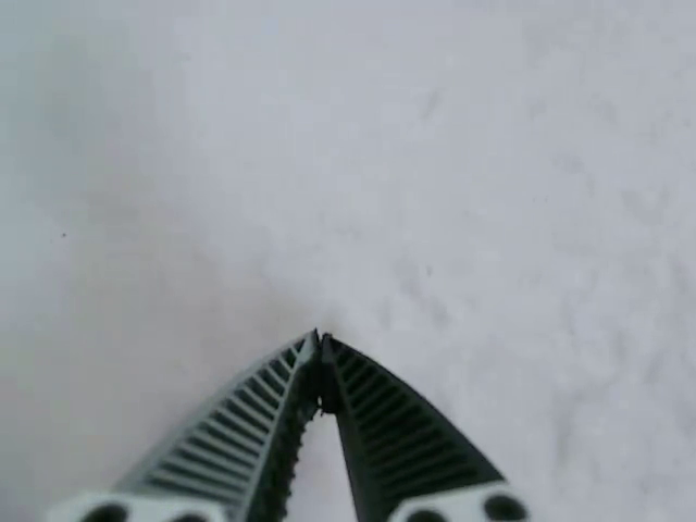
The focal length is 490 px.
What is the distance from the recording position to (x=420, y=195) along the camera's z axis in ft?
0.457

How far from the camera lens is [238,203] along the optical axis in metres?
0.144

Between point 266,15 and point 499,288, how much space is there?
10.7 cm

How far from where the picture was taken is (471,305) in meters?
0.135

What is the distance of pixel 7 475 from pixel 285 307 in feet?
0.315

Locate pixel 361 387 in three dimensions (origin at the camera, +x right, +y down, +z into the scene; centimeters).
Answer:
(0.3, 2.7, 10.4)

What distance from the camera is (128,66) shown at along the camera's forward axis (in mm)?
152

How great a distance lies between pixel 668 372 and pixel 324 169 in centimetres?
10.7

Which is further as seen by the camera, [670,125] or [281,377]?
[670,125]

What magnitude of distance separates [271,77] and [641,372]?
0.132 m

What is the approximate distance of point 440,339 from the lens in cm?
13.4

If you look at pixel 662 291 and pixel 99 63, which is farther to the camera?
pixel 99 63

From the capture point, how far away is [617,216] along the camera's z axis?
0.134 metres

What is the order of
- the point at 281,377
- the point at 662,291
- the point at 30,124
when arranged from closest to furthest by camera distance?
the point at 281,377 → the point at 662,291 → the point at 30,124

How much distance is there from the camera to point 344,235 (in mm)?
140

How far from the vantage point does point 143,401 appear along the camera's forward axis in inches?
5.52

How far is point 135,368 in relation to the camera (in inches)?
5.57

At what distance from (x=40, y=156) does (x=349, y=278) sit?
0.103 metres

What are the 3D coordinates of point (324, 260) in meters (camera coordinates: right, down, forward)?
(-0.007, 0.000, 0.140)

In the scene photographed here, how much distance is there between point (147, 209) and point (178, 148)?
2.0cm

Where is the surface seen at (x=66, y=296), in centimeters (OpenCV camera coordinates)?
(-8.3, 1.1, 14.6)

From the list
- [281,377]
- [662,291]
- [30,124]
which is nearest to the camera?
[281,377]

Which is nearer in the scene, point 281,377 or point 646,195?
point 281,377
